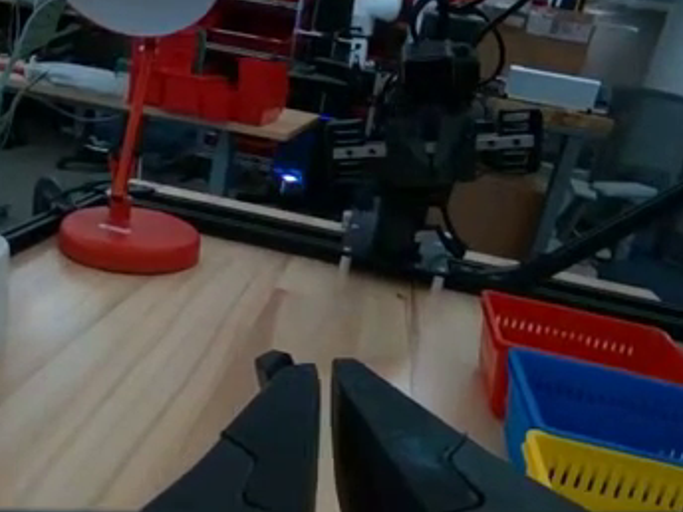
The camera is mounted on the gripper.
What about the blue basket located at (598, 405), within 22 inches of the jaw tips? Yes or no? -> Yes
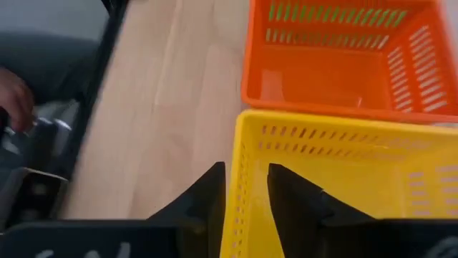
What about the yellow basket located at (382, 164), within 10 inches of the jaw tips? Yes or no? -> Yes
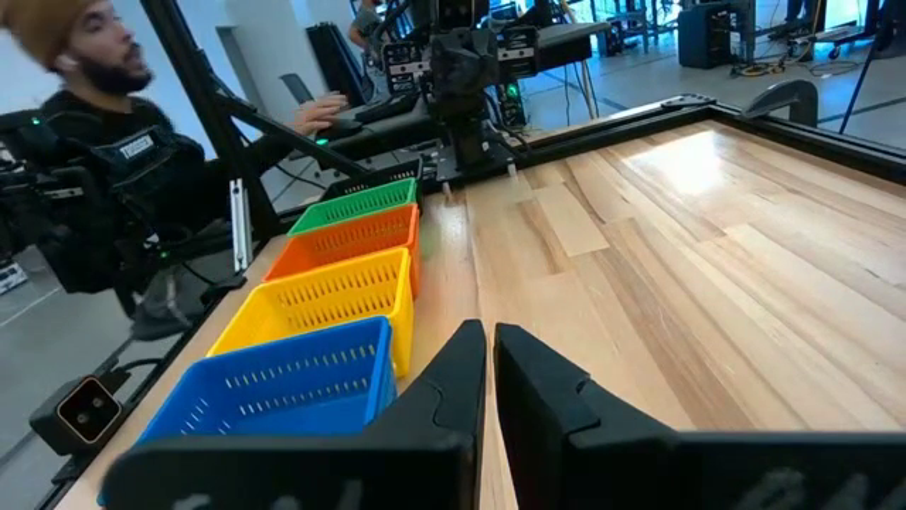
What about the blue basket located at (306, 384), within 4.7 inches of the jaw tips? Yes or no? -> No
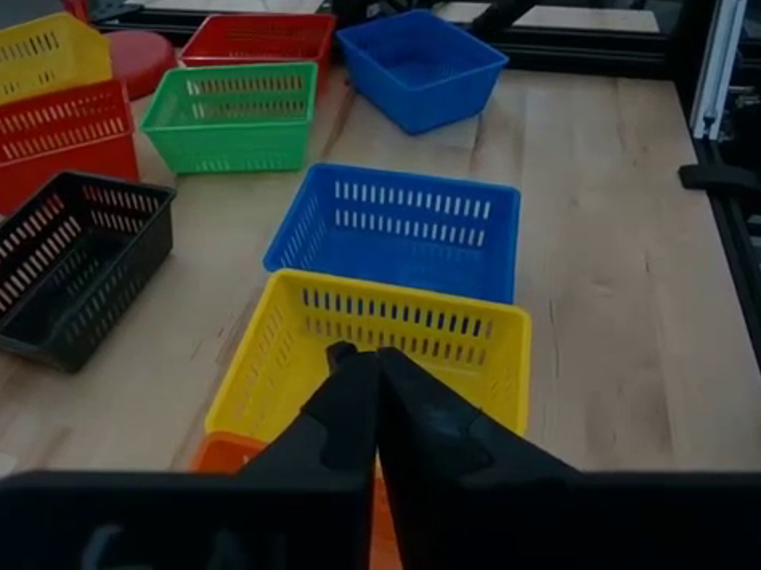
What about the black basket located at (39, 289), within 10 inches of the jaw tips? Yes or no? -> No
